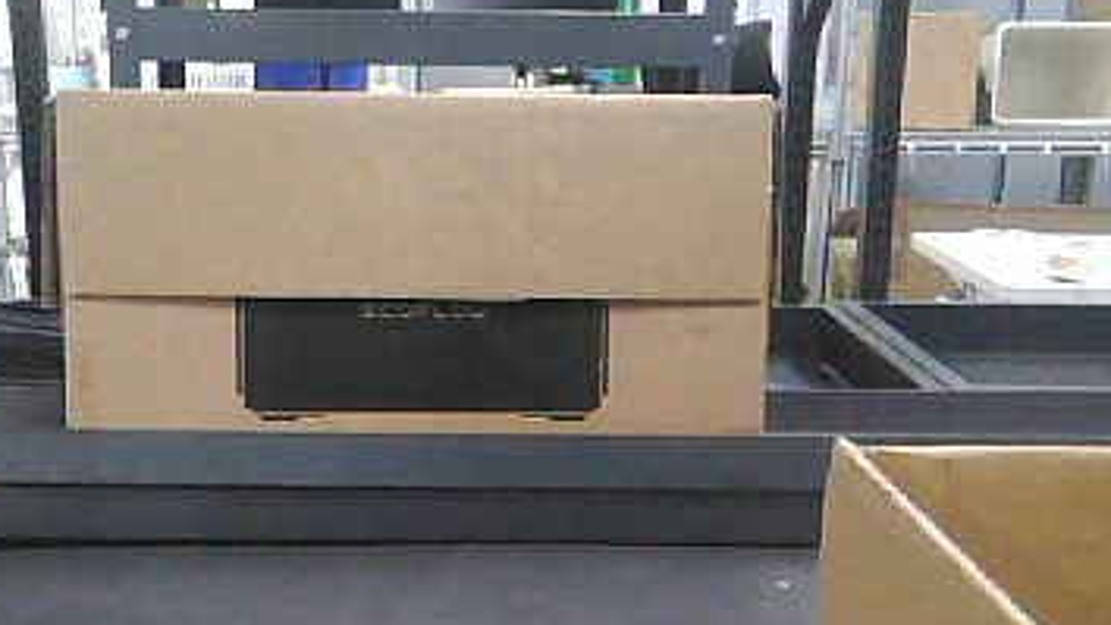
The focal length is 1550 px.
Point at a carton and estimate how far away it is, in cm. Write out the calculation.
Location: (343, 262)
Opposite edges: (59, 259), (769, 265)
Apparent size = sqrt((769 - 59)^2 + (265 - 259)^2) = 710 px
Physical size ≈ 45.1 cm
Distance = focal length * physical size / apparent size = 1550 * 45.1 / 710 = 98.5 cm
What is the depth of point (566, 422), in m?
1.028
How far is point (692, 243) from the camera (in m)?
0.997
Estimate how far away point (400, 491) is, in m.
1.023
